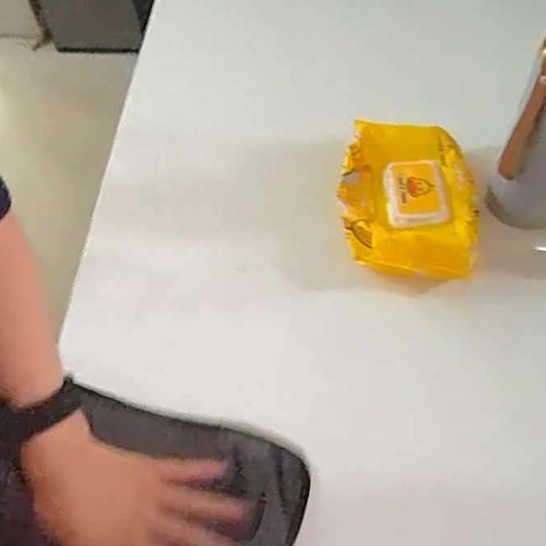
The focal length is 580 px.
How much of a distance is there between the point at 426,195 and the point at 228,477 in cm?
34.4

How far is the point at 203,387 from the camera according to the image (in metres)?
0.596

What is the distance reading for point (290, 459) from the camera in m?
0.484

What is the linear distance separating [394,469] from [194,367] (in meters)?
0.224

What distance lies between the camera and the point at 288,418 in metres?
0.566

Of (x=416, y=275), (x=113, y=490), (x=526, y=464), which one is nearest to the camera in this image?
(x=113, y=490)

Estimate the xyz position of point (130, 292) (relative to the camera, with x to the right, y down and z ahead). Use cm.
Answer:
(-14.8, 2.1, 61.4)

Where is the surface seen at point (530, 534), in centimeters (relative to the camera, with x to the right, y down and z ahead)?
(21.8, 22.2, 47.5)

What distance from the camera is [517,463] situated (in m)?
0.505

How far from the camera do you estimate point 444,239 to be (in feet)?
1.843

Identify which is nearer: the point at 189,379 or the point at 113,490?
the point at 113,490

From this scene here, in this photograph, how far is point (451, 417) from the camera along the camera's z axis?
0.533 metres

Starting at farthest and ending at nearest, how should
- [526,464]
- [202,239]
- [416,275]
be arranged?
1. [202,239]
2. [416,275]
3. [526,464]

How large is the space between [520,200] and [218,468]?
42.0 centimetres

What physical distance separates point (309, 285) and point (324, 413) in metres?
0.132

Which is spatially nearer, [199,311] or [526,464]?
[526,464]

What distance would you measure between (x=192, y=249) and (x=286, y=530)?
0.308 m

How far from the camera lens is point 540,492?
486mm

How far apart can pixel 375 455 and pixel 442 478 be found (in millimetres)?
63

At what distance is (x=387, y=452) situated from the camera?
53.3 cm

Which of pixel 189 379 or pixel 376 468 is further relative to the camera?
pixel 189 379

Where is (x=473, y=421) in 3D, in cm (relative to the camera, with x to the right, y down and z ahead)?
(18.9, 14.0, 53.0)

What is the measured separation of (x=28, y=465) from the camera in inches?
16.06
